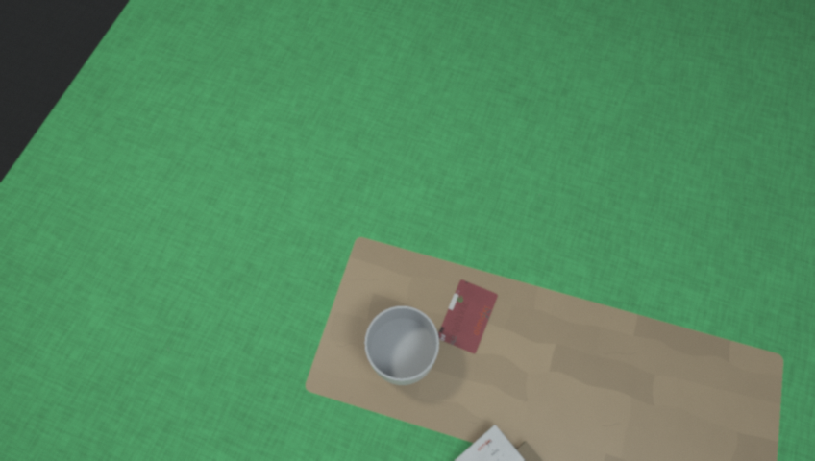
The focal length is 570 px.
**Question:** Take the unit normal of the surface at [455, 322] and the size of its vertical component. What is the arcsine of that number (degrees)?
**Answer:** approx. 90°

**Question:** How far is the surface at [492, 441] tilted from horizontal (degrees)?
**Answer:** approx. 10°

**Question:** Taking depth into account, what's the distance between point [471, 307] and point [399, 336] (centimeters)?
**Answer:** approx. 10.2 cm

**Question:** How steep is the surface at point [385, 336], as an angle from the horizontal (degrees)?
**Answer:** approx. 0°

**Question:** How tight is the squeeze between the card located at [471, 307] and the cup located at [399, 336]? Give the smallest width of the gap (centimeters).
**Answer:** approx. 0.5 cm

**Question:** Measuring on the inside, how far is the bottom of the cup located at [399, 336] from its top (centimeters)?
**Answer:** approx. 5.7 cm

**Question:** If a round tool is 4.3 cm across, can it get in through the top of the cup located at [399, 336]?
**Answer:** yes

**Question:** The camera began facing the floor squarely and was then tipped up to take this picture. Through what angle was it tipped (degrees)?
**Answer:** approx. 21°

